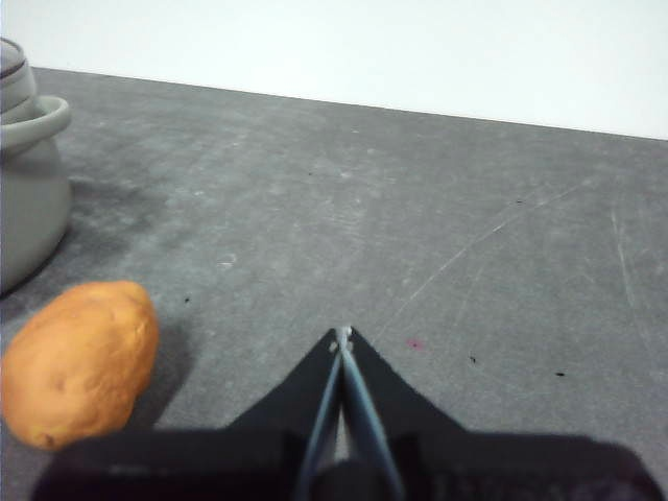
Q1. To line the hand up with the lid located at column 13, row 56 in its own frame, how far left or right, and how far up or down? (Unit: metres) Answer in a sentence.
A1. To line the gripper up with the lid located at column 13, row 56 in its own frame, it should move 0.222 metres to the left and 0.079 metres up.

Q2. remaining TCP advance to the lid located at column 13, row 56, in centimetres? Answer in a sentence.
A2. The gripper's remaining advance to be level with the lid located at column 13, row 56 is 22.8 centimetres.

